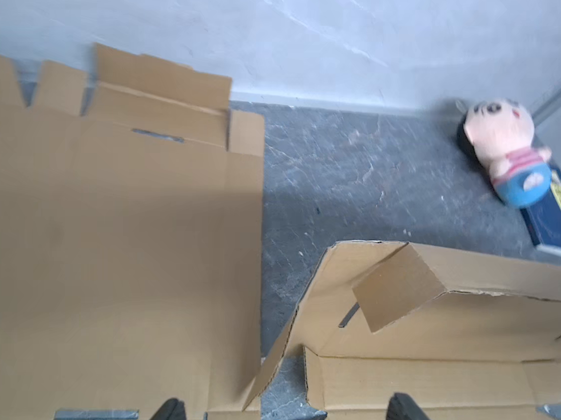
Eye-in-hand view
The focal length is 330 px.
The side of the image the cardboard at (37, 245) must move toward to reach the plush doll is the right.
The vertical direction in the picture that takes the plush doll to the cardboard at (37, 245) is down.
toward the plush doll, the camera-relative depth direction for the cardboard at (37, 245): farther
